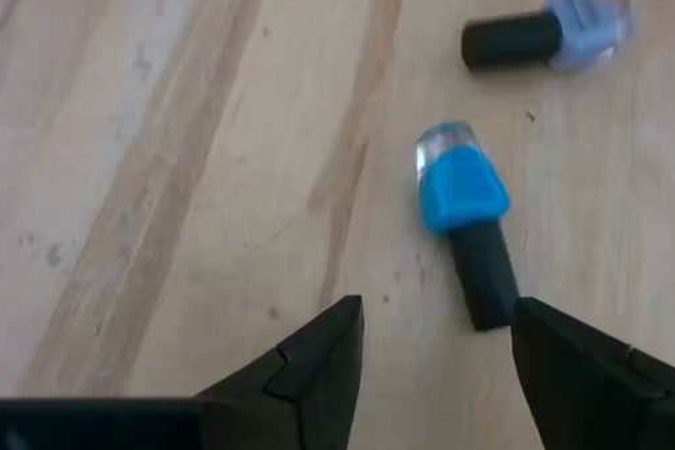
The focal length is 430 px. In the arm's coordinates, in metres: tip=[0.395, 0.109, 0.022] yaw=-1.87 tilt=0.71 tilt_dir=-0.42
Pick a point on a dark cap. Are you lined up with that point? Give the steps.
Dark cap: pixel (483, 283)
Spot straight below the gripper: (422, 322)
Offset right in the image ≈ 0.017 m
Offset up in the image ≈ 0.009 m
Image right, in the arm's axes = (cos(yaw), sin(yaw)) = (cos(-1.87), sin(-1.87)) = (-0.295, -0.956)
Image up, in the arm's axes = (-sin(yaw), cos(yaw)) = (0.956, -0.295)
Move = offset right × image right + offset up × image up = 0.017 × (-0.295, -0.956) + 0.009 × (0.956, -0.295) = (0.004, -0.019) m
Target = tip + move = (0.395, 0.109) + (0.004, -0.019) = (0.399, 0.090) m
Length of the move = √(0.004² + (-0.019)²) = 0.019 m
Lined up (within 0.02 m)? 0.019 < 0.02, so yes
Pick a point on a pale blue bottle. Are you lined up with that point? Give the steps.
Pale blue bottle: pixel (550, 34)
Spot straight below the gripper: (422, 322)
Offset right in the image ≈ 0.044 m
Offset up in the image ≈ 0.095 m
Image right, in the arm's axes = (cos(yaw), sin(yaw)) = (cos(-1.87), sin(-1.87)) = (-0.295, -0.956)
Image up, in the arm's axes = (-sin(yaw), cos(yaw)) = (0.956, -0.295)
Move = offset right × image right + offset up × image up = 0.044 × (-0.295, -0.956) + 0.095 × (0.956, -0.295) = (0.078, -0.070) m
Target = tip + move = (0.395, 0.109) + (0.078, -0.070) = (0.473, 0.039) m
Length of the move = √(0.078² + (-0.070)²) = 0.105 m
Lined up (within 0.02 m)? 0.105 ≥ 0.02, so no
